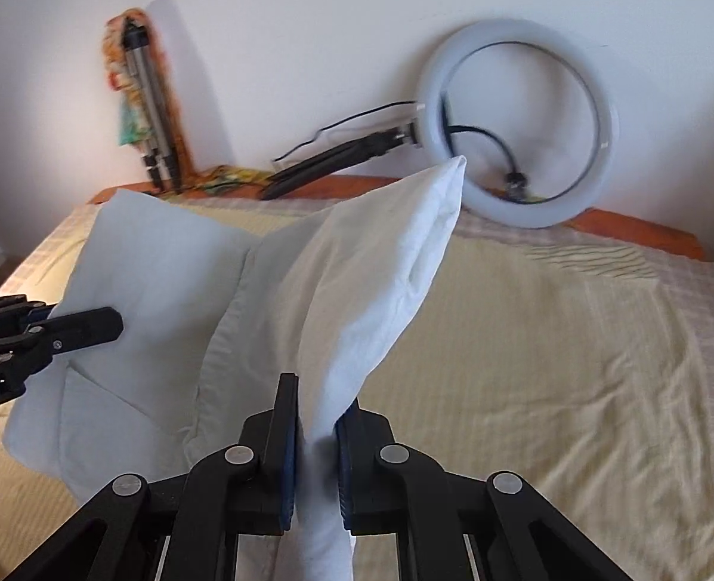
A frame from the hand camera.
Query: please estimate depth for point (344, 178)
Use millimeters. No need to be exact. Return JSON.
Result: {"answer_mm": 518}
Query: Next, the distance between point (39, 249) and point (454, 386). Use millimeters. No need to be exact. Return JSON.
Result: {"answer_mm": 727}
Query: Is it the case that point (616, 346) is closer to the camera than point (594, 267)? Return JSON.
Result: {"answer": true}
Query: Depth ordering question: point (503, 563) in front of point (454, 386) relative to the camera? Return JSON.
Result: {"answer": true}
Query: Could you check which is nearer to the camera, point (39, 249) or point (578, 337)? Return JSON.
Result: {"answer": "point (578, 337)"}
